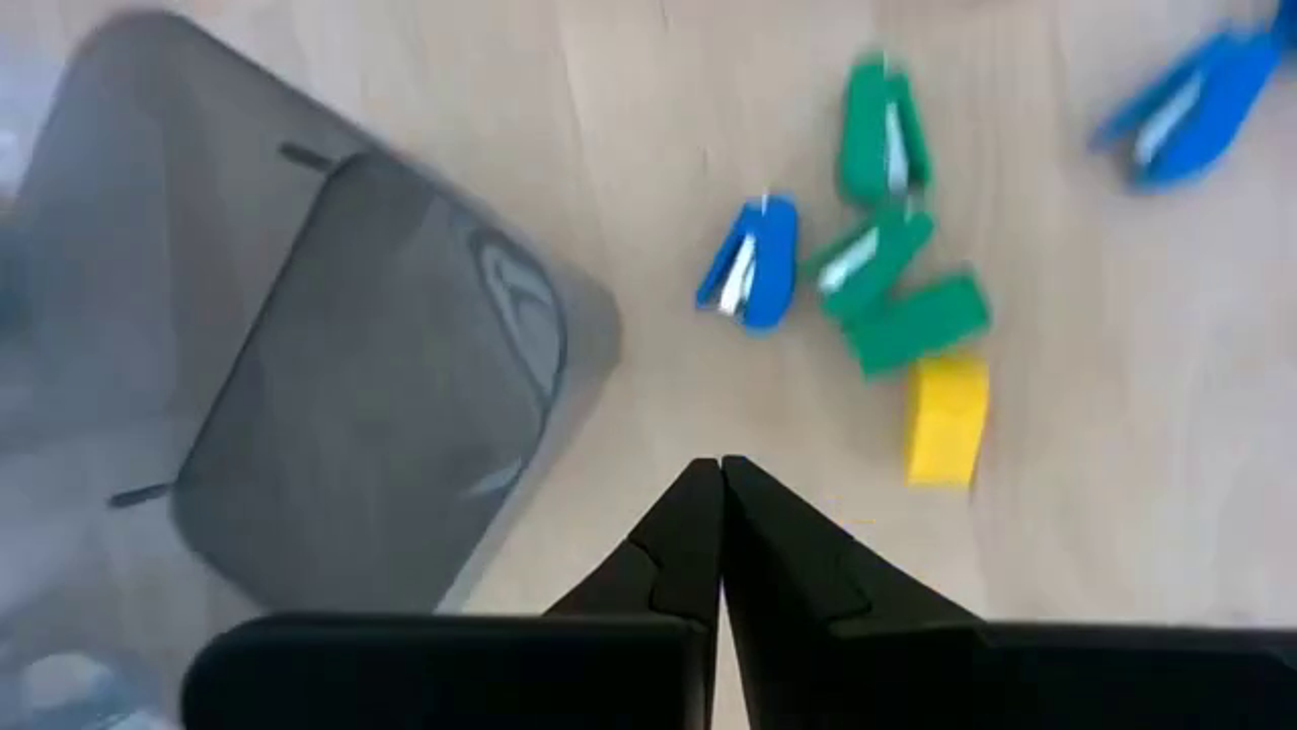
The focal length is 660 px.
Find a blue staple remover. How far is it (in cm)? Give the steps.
Location: (750, 282)
Endpoints: (734, 317), (791, 203)
Size in pixels = √((791 − 734)² + (317 − 203)²) = 127 px
True size ≈ 3.7 cm
Depth = focal length × true size ÷ size in pixels = 660 × 3.7 ÷ 127 = 19.2 cm
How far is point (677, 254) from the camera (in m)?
0.213
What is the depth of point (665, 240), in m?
0.213
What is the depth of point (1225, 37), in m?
0.166
